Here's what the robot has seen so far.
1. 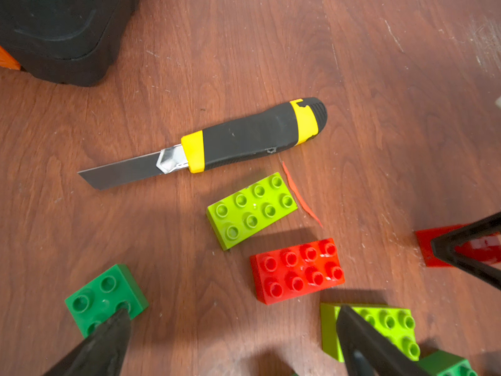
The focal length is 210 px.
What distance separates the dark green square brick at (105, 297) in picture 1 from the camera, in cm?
11.6

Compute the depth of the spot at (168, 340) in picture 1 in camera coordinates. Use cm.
13.4

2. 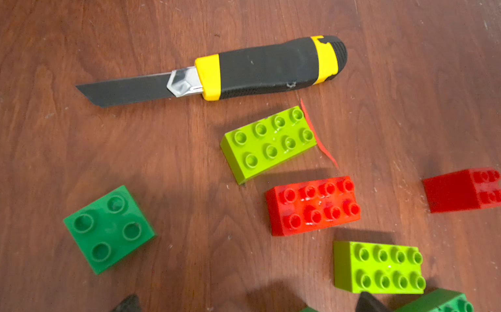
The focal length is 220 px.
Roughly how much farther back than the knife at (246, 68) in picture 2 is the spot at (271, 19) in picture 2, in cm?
4.4

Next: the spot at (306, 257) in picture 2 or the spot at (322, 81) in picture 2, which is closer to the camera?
spot at (306, 257) in picture 2

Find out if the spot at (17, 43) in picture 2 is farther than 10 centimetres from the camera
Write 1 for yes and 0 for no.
1

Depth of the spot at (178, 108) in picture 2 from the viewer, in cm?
16.2

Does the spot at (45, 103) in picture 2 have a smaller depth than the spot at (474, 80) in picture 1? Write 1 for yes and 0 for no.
1

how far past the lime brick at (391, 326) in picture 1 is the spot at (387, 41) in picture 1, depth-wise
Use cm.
13.6

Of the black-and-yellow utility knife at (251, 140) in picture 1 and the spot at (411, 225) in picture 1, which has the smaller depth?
black-and-yellow utility knife at (251, 140) in picture 1

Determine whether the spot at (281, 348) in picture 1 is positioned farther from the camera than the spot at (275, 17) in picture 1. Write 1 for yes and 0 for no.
0

